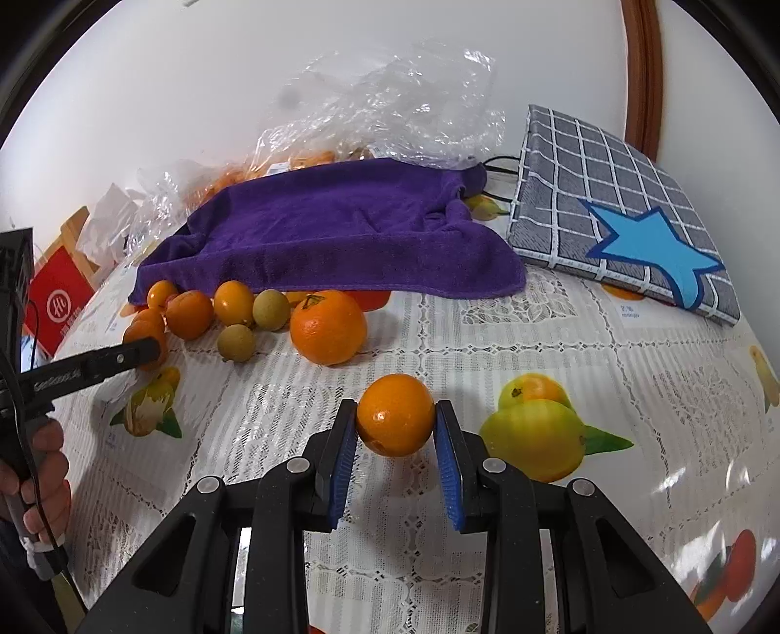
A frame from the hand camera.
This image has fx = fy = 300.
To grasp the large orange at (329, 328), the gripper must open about 0.041 m.
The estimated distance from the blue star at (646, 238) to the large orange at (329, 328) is 0.276 m.
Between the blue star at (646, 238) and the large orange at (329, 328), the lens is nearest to the large orange.
